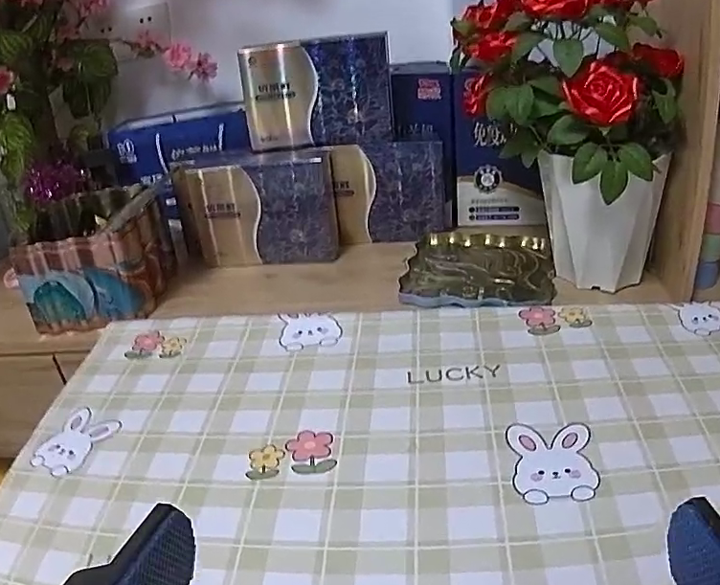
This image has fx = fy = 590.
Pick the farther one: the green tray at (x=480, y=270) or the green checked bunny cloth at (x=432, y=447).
the green tray

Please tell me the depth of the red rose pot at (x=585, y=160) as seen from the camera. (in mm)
roughly 584 mm

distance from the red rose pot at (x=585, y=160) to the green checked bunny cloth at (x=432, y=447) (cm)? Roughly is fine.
roughly 34 cm

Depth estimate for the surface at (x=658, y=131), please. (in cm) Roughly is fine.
roughly 61 cm

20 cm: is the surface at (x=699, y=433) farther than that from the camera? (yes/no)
yes

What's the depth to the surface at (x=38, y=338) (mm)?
roughly 811 mm

